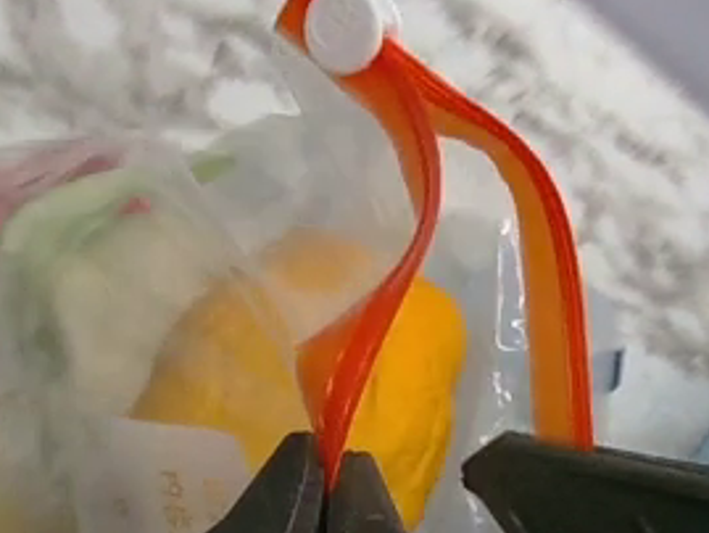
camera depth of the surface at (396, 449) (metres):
0.18
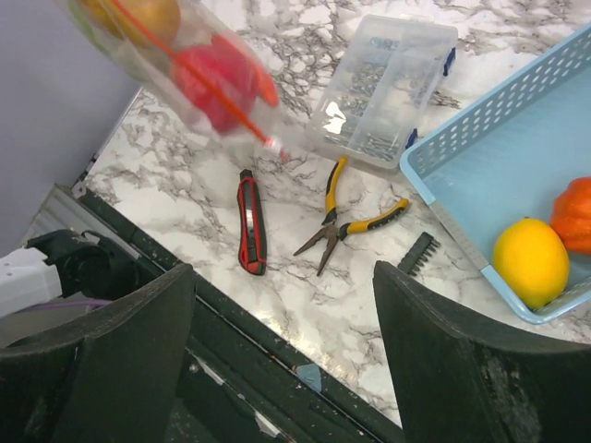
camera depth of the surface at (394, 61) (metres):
0.51
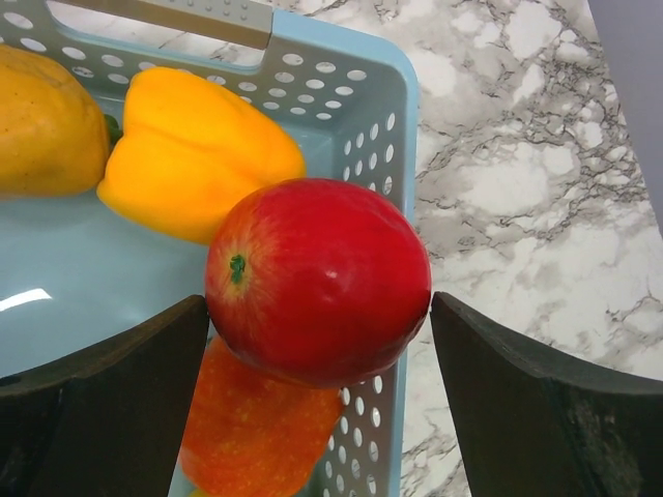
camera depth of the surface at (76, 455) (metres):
0.07
